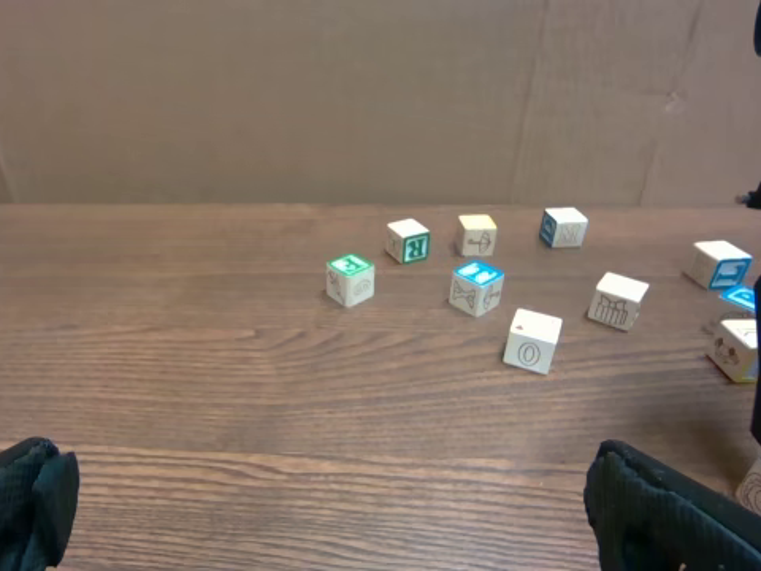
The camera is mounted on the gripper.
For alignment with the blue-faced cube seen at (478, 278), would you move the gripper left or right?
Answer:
right
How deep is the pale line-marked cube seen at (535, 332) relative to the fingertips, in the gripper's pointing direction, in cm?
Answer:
approx. 23 centimetres
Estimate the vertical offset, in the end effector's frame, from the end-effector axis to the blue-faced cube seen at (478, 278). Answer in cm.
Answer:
10 centimetres down
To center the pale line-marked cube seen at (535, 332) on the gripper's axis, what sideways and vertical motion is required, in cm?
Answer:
15 centimetres right; 11 centimetres down
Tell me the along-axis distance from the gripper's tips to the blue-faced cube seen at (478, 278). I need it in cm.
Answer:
approx. 29 centimetres
